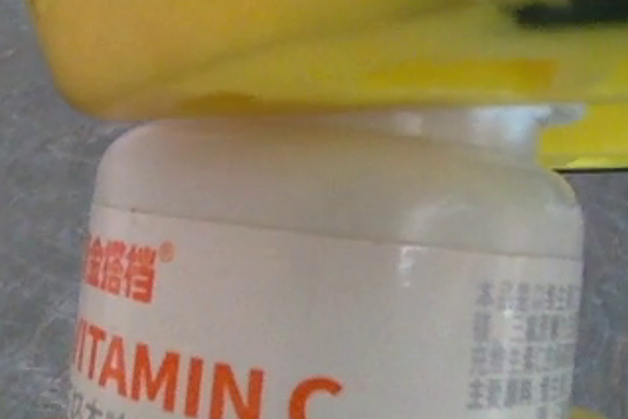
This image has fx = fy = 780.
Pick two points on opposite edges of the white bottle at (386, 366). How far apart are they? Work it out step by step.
True span ≈ 4.2 cm
Edges: (72, 366), (569, 366)
Span in pixels = 569 - 72 = 497 px
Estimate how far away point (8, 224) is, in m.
0.369
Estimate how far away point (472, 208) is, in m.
0.057
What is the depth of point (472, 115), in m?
0.060
